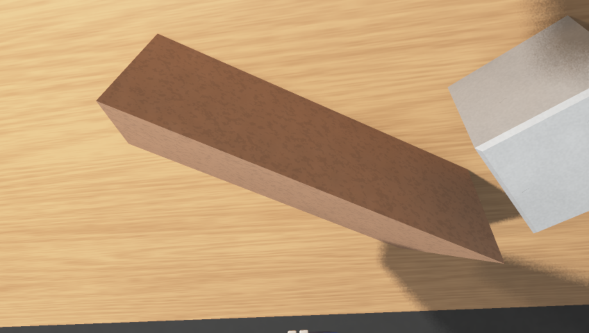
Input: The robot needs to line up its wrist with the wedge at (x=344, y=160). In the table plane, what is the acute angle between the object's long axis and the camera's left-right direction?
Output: 24°
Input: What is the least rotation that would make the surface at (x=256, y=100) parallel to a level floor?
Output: 90°
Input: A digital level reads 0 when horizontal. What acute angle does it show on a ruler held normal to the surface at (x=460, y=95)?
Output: 0°
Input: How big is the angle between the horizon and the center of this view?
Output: 53°
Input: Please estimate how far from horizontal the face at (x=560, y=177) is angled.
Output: 0°
